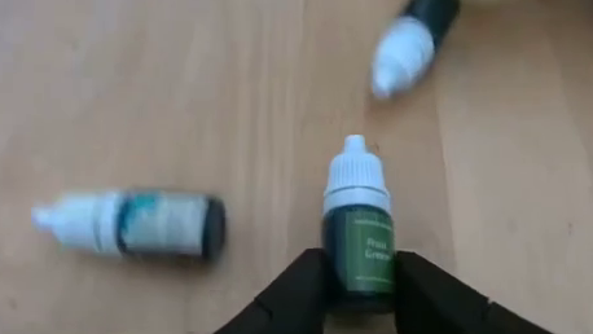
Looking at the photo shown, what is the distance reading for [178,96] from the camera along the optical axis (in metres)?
0.154

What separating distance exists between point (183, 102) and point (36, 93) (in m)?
0.053

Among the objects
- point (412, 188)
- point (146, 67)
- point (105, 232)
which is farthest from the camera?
point (146, 67)

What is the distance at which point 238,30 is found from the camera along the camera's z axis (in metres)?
0.172

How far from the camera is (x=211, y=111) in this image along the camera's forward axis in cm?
15.1

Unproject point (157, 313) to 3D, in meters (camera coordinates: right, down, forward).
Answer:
(-0.038, 0.040, 0.114)

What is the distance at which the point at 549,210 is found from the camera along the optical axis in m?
0.128

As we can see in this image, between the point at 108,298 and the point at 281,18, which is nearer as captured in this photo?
the point at 108,298

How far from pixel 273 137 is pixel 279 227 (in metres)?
0.033

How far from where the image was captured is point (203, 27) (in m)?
0.173

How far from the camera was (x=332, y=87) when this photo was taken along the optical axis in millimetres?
156

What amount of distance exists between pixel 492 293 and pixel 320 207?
56mm

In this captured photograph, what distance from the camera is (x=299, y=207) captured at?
13.0cm

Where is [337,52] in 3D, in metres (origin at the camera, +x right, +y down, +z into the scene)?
(0.016, -0.044, 0.165)

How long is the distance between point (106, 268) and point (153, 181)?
1.18 inches

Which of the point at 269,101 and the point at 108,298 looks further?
the point at 269,101

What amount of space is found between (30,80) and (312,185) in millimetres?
112

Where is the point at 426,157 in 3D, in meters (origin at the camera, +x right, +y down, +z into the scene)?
(0.044, -0.003, 0.139)

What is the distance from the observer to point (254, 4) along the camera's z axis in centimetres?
18.0

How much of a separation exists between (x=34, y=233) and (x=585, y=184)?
174 mm

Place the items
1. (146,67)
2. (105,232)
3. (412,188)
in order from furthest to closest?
(146,67)
(412,188)
(105,232)

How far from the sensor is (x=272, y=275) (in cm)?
11.9

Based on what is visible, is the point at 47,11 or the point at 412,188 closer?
the point at 412,188
